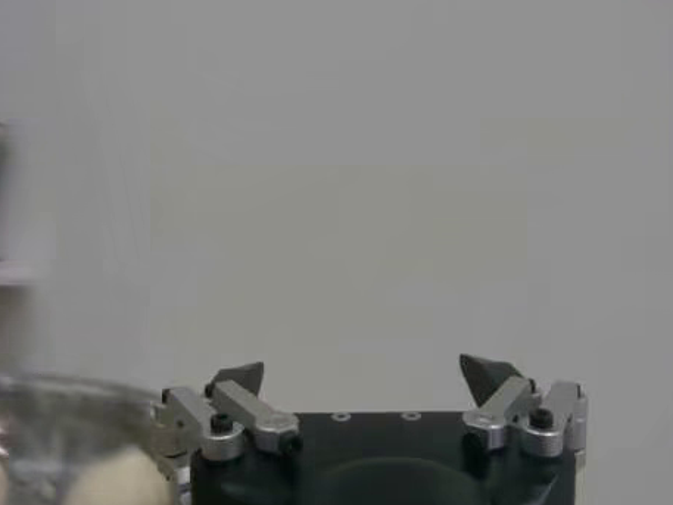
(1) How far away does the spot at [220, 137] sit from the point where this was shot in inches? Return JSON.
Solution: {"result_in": 28.1}
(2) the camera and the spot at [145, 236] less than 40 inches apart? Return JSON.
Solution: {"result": true}
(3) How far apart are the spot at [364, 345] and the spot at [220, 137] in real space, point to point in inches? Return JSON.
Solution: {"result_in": 14.8}
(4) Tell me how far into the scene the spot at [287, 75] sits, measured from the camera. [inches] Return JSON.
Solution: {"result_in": 26.9}
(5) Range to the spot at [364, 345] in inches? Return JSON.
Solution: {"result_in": 22.0}
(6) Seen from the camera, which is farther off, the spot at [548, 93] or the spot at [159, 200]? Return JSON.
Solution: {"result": "spot at [159, 200]"}
